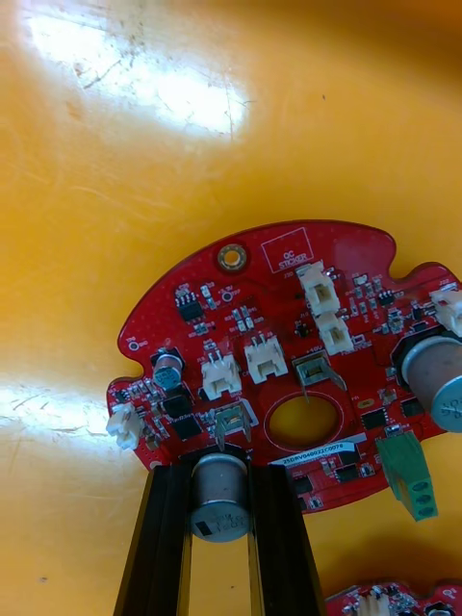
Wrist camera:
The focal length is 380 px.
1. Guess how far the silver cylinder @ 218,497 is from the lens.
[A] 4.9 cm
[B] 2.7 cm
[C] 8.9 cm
C
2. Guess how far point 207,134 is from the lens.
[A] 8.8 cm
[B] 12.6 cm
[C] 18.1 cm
A
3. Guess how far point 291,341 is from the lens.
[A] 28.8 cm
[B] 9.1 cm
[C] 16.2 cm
B
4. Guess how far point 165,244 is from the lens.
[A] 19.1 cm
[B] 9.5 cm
B
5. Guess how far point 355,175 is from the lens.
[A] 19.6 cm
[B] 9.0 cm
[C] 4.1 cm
B
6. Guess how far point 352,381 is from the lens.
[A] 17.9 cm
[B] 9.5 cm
B
